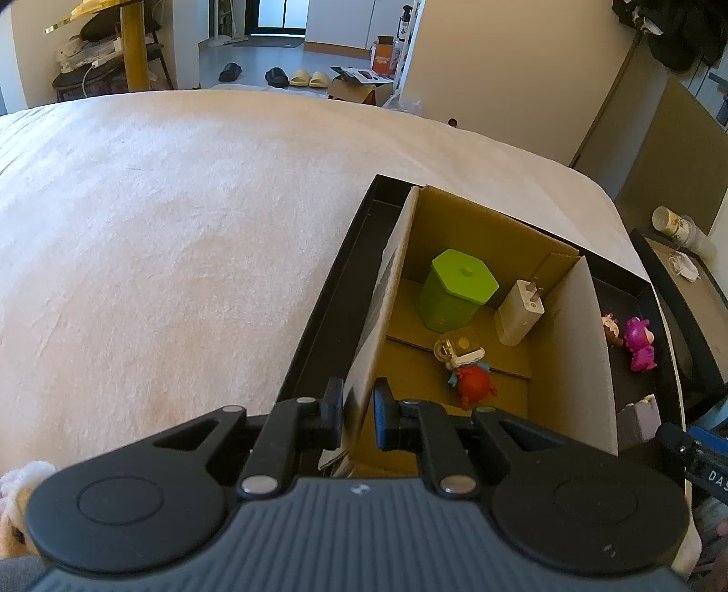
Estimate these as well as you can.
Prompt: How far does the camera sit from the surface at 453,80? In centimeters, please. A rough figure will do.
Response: 107 centimeters.

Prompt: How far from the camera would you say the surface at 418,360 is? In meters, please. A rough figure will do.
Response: 0.23 meters.

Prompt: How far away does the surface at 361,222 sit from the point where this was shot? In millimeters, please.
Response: 303 millimeters.

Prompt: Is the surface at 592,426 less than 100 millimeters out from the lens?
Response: Nope.

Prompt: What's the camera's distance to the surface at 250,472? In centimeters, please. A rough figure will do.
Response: 6 centimeters.

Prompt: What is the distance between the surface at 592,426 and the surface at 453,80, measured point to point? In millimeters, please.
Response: 1338 millimeters.

